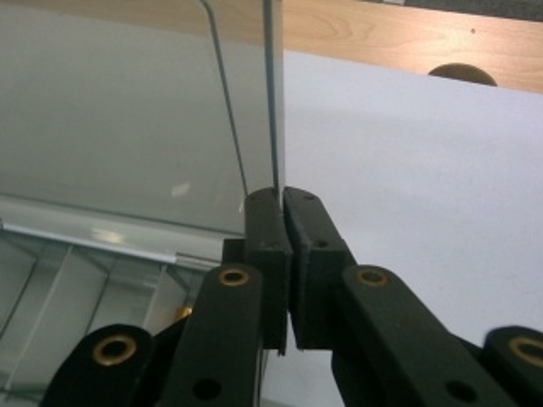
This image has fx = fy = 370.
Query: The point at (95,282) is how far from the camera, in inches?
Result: Around 7.4 inches.
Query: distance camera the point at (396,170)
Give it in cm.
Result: It's 22.5 centimeters away.
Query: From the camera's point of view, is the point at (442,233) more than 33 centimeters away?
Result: Nope.
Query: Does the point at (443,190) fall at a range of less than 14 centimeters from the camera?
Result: Nope.
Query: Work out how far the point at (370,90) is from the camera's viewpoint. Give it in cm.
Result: Roughly 25.6 centimeters.
